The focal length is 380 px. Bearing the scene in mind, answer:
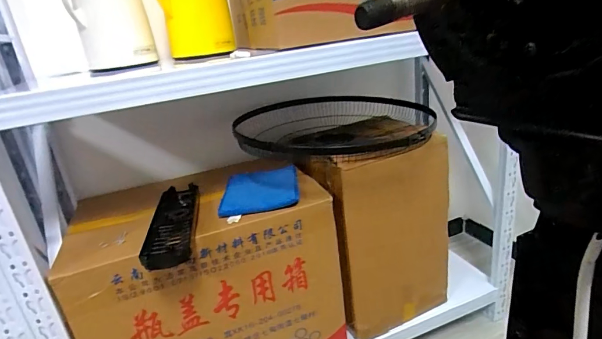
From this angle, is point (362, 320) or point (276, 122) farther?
point (276, 122)

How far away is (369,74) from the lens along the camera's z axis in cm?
118.0

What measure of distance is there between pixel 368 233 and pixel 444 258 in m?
0.249

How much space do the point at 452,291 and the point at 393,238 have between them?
0.376 metres

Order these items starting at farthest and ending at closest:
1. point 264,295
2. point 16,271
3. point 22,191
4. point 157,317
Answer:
point 22,191 → point 264,295 → point 157,317 → point 16,271

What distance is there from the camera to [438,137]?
96.7 centimetres

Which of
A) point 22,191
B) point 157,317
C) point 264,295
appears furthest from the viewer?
point 22,191

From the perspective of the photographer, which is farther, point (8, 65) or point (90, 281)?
point (8, 65)

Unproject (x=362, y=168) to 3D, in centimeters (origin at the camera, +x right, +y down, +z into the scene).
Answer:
(14.0, -0.3, 86.9)

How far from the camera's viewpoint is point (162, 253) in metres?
0.704

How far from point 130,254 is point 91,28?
646 mm

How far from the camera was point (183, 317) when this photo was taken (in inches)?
31.82

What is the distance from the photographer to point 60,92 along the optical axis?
0.618 m

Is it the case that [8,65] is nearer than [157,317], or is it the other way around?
[157,317]

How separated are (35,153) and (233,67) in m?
0.629

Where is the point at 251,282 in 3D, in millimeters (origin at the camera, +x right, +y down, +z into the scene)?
(-111, 252, 848)

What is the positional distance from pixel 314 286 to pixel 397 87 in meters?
0.700

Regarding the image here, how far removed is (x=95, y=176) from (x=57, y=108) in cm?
49.7

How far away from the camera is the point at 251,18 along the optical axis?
85.3cm

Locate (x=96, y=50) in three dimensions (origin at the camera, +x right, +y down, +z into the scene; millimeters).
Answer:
(-562, -327, 1046)

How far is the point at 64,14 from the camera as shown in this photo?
0.966 metres

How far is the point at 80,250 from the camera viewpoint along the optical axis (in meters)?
0.774

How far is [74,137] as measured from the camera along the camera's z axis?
1.017m
